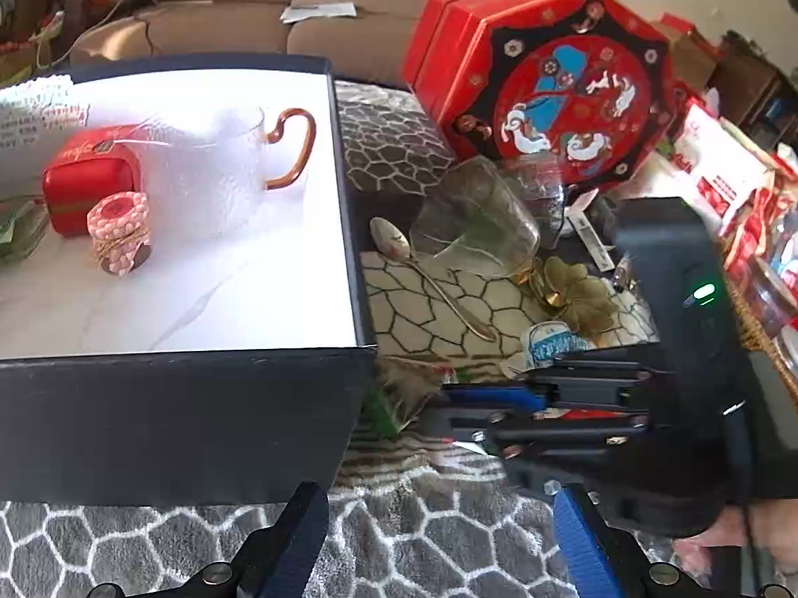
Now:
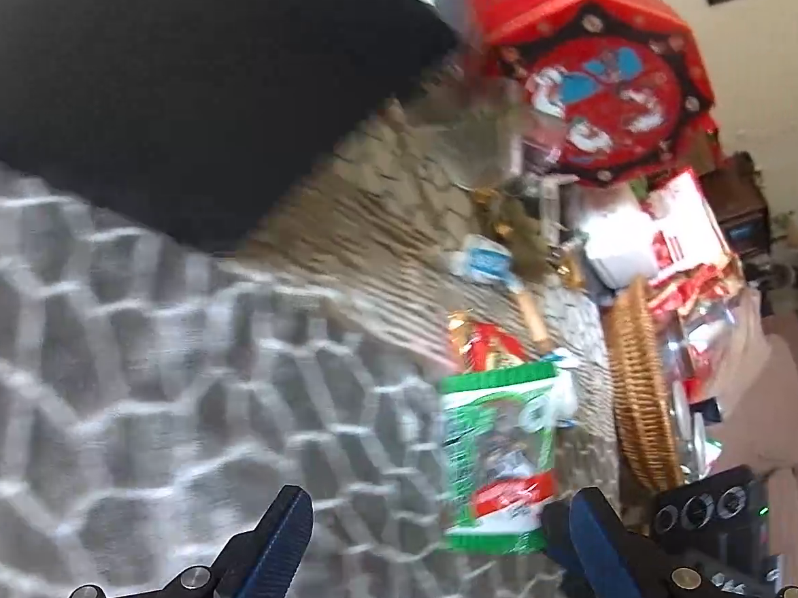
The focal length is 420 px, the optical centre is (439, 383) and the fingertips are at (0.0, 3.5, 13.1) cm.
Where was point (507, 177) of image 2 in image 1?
[534, 243]
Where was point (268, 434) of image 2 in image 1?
out of view
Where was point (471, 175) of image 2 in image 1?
[501, 261]
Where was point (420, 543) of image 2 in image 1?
out of view
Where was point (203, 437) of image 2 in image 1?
out of view
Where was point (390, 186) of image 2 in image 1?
[432, 328]
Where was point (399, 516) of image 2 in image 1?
out of view
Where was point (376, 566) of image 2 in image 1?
out of view
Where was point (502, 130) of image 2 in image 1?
[502, 204]
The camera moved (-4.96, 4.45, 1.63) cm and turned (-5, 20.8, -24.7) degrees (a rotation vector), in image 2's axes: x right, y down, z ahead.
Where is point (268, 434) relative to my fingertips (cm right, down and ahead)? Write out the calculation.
Match in image 1: out of view, so can't triangulate
Depth ~ 14.4 cm
Right of the camera ~ -6.3 cm
Down from the camera ~ 1.9 cm
Offset = (right, down, depth) - fingertips = (-6.3, 1.9, 14.4) - (0.0, 3.5, 13.1) = (-6.3, -1.6, 1.3) cm
Is that point where the fingertips would close? no
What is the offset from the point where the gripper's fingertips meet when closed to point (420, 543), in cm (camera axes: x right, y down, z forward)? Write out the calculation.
Match in image 1: out of view, so can't triangulate
Depth ~ 19.0 cm
Right of the camera ~ -0.9 cm
Down from the camera ~ 7.7 cm
Offset = (right, down, depth) - fingertips = (-0.9, 7.7, 19.0) - (0.0, 3.5, 13.1) = (-0.9, 4.2, 5.9) cm
Is that point where the fingertips would close? no
